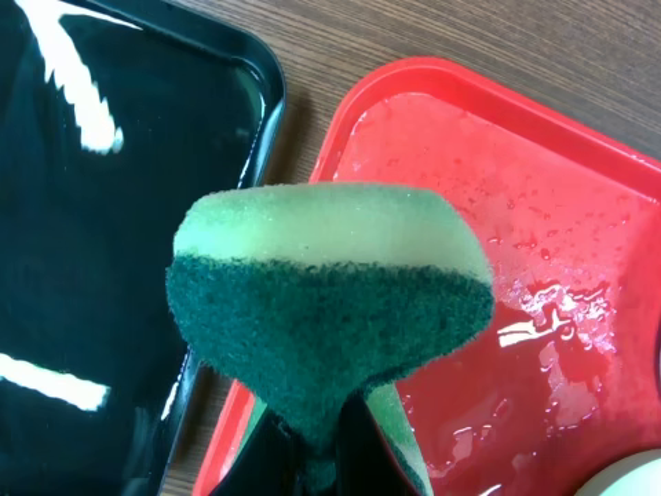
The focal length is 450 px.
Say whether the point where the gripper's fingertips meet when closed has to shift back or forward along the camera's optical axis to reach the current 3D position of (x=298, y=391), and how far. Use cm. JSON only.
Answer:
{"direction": "back", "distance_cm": 2.1}

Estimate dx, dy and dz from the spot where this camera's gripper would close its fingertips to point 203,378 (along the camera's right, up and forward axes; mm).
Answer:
(-67, -38, 149)

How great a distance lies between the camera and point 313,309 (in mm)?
70

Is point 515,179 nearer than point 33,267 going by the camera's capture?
No

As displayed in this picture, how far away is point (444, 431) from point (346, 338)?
0.776ft

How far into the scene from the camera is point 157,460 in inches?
9.68

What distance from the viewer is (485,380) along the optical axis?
0.273 meters

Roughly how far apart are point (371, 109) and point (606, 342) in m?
0.207

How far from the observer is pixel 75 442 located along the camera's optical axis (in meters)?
0.241

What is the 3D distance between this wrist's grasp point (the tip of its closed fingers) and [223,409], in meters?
0.163

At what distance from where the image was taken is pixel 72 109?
0.680ft

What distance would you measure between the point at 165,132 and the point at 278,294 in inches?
6.89

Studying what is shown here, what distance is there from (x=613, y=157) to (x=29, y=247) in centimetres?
30.9

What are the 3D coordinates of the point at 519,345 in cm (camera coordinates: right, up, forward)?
(11.4, -5.9, 27.2)

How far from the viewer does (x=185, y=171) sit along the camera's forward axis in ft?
0.725

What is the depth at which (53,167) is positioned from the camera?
0.211 meters

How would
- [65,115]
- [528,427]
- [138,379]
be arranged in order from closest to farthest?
[65,115] < [138,379] < [528,427]

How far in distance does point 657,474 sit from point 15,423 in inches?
15.18

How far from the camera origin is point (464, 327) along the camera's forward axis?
0.077m

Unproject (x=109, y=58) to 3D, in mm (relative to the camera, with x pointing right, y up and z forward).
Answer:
(-103, 88, 205)

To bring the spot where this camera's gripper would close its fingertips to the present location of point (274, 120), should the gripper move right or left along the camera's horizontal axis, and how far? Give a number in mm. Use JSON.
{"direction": "left", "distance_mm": 24}

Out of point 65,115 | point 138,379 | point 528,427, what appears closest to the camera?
point 65,115

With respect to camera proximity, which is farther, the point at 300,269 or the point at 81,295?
the point at 81,295

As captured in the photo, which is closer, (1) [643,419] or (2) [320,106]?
(2) [320,106]

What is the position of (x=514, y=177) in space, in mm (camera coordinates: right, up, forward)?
(101, 39, 248)

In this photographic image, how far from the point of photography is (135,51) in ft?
0.677

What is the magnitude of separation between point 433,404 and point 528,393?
0.062 m
